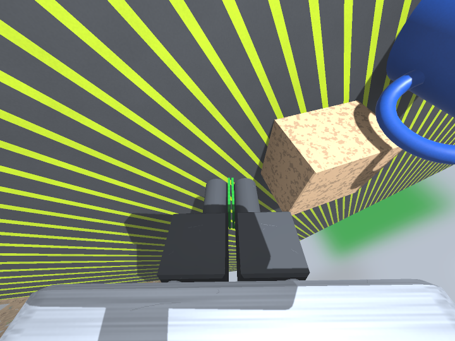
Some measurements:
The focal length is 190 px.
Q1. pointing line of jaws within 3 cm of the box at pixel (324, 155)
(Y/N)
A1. N

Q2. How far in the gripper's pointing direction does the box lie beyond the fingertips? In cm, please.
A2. 1.2

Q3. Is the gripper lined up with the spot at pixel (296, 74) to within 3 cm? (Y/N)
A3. N

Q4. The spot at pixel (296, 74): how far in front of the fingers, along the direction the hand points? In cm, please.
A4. 4.0

